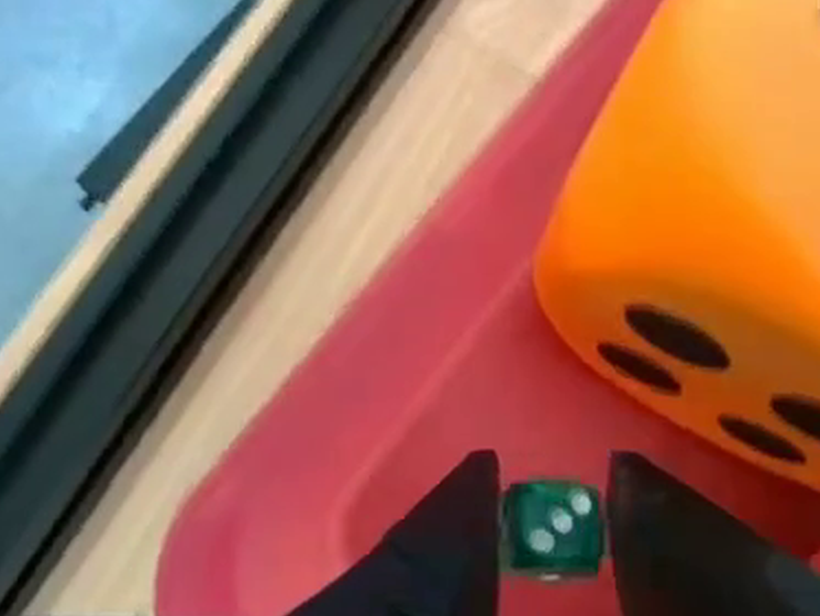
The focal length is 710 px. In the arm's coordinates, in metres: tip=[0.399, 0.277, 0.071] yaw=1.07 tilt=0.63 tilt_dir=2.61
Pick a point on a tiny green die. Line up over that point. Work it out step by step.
Tiny green die: pixel (546, 535)
Spot straight below the gripper: (546, 484)
Offset right in the picture ≈ -0.002 m
Offset up in the picture ≈ -0.008 m
Picture right, in the arm's axes = (cos(yaw), sin(yaw)) = (cos(1.07), sin(1.07)) = (0.480, 0.877)
Picture up, in the arm's axes = (-sin(yaw), cos(yaw)) = (-0.877, 0.480)
Move = offset right * picture right + offset up * picture up = -0.002 * (0.480, 0.877) + (-0.008) * (-0.877, 0.480) = (0.006, -0.006) m
Target = tip + move = (0.399, 0.277) + (0.006, -0.006) = (0.405, 0.271) m
Distance to move = sqrt(0.006^2 + (-0.006)^2) = 0.008 m
Already lined up (within 0.02 m)? 0.008 < 0.02, so yes
